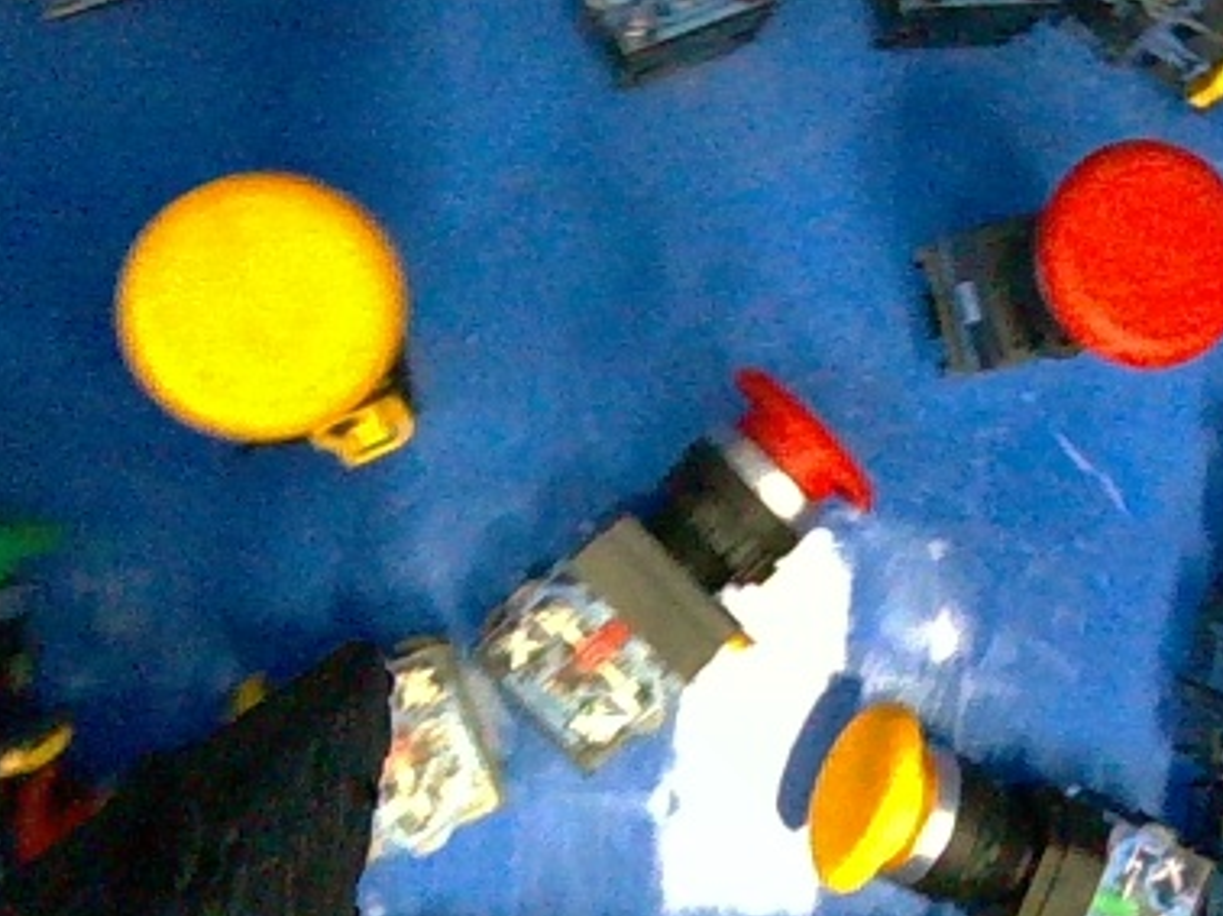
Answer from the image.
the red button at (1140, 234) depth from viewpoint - 21.7 centimetres
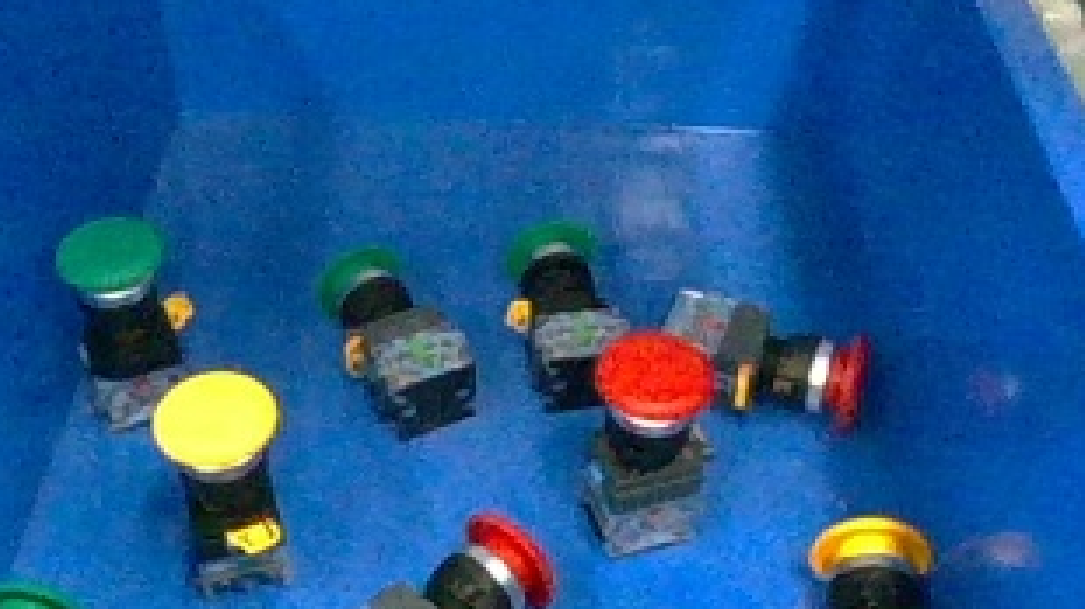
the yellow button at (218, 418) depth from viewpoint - 45.7 centimetres
